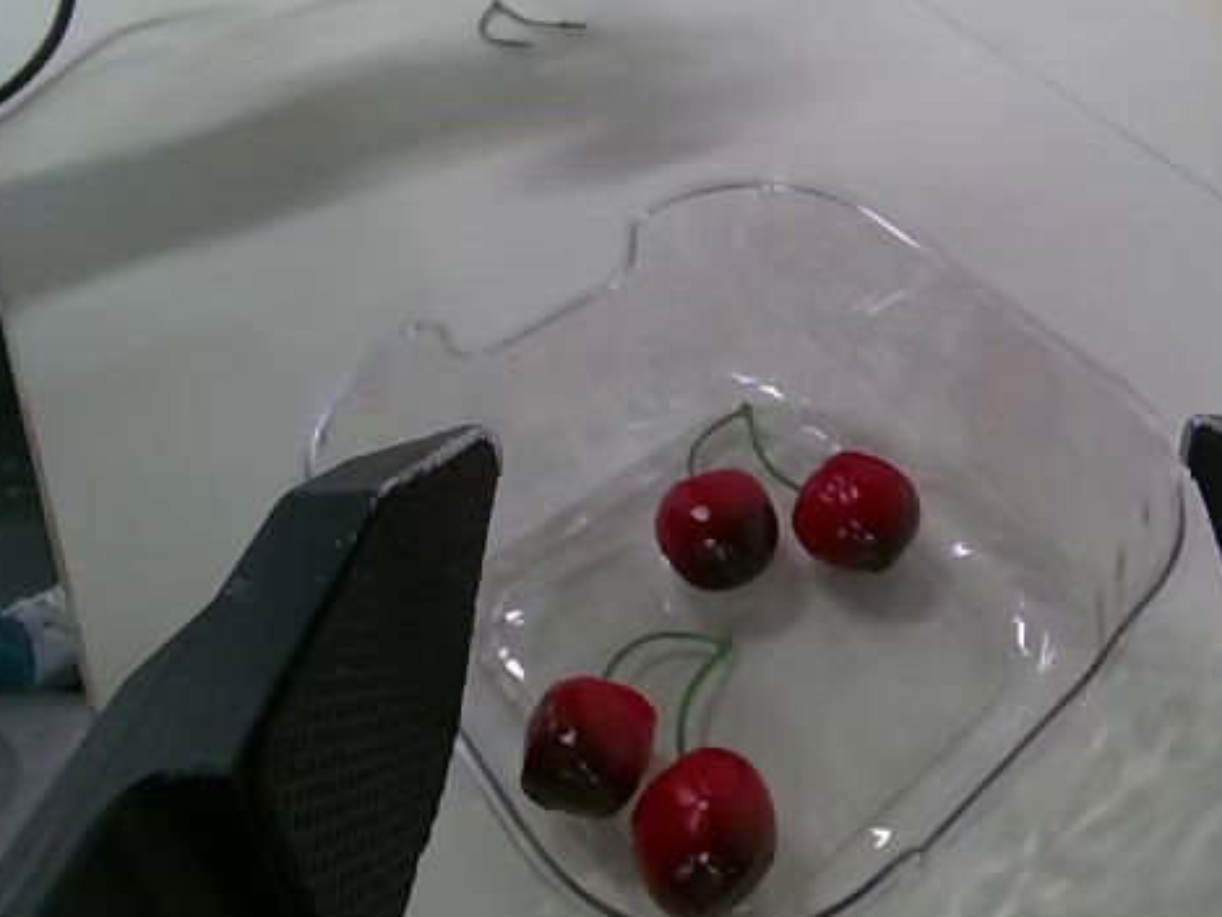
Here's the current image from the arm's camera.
**Can you tell how far the cherry seen at <861, 504> is from the camera (cm)? A rough figure will do. Answer in a sentence.**
In camera coordinates, the cherry seen at <861, 504> has a depth of 25cm.

**how wide would u say the cherry seen at <861, 504> is
Report lengths in cm. A rough figure will do. Answer in a sentence.**
To fit around the cherry seen at <861, 504>, the fingers should spread 3cm.

**Give me the depth of the green stem seen at <743, 412>. Report lengths in cm. A rough figure will do. Answer in a sentence.**
The camera depth at the green stem seen at <743, 412> is 30cm.

